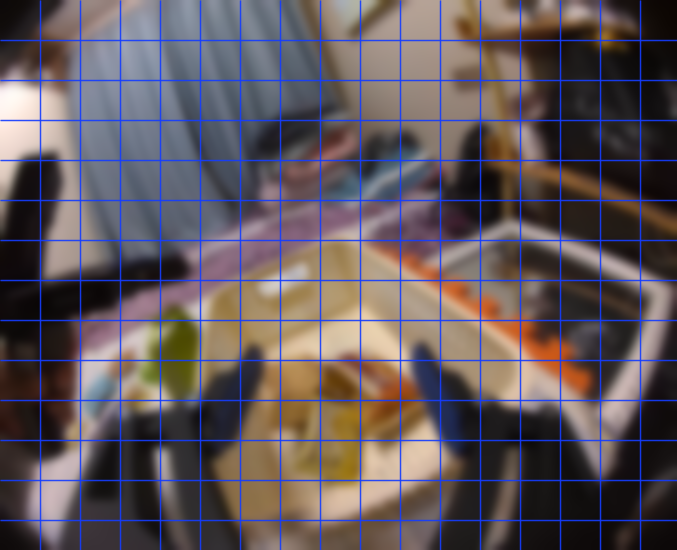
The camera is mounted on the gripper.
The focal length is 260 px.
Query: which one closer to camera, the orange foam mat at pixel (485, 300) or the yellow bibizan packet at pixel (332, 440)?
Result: I'd say the yellow bibizan packet.
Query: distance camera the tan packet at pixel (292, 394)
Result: Looks like 211 mm.
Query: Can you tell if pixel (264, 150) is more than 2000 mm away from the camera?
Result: no
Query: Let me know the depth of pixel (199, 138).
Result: Its depth is about 1240 mm.
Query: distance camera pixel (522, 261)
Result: Pixel (522, 261) sits about 362 mm away.
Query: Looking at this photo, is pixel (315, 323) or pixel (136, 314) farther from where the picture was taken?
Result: My answer is pixel (136, 314).
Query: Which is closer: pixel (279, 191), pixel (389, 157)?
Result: Pixel (389, 157) is closest.
